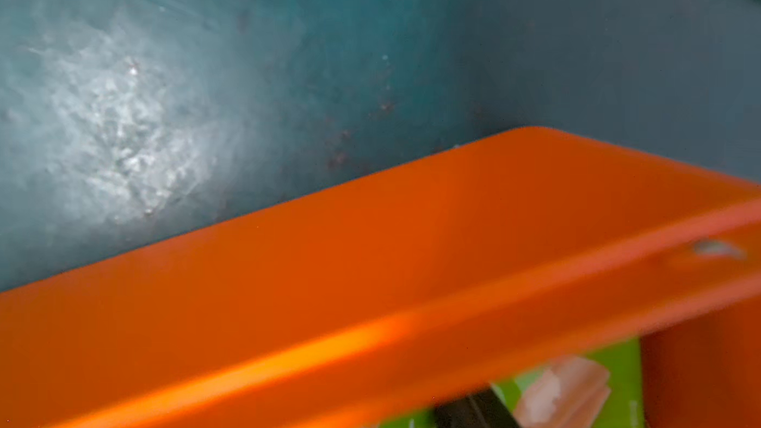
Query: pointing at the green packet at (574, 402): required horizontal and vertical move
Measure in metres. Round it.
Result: Adjust 0.06 meters right and 0.00 meters down.
